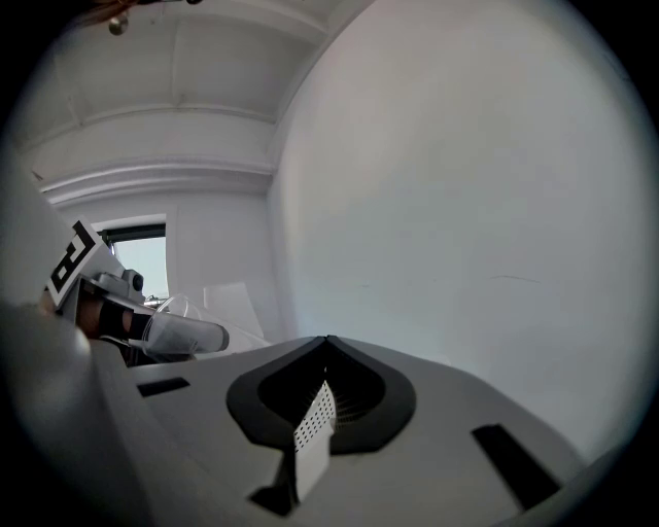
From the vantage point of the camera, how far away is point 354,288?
1.956ft

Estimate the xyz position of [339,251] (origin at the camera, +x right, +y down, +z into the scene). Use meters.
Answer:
(0.038, -0.045, 0.654)

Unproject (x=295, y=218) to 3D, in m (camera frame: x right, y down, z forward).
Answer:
(-0.235, -0.289, 1.000)

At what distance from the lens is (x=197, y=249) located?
120.8 cm

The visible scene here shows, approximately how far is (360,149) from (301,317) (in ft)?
3.453

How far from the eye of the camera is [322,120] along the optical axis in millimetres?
646

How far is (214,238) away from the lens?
1307mm

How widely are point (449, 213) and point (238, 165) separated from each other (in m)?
1.487

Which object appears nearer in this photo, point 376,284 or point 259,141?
point 376,284

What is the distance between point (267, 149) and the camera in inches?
60.71

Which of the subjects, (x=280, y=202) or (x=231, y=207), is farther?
(x=231, y=207)

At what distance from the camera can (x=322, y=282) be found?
2.581 ft

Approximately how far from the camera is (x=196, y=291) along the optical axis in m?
1.173

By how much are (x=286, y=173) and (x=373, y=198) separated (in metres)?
0.881

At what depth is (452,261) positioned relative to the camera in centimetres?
31.1

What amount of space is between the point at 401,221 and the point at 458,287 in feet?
0.753

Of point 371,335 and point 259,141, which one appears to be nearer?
point 371,335

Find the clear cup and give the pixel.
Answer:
(185, 335)
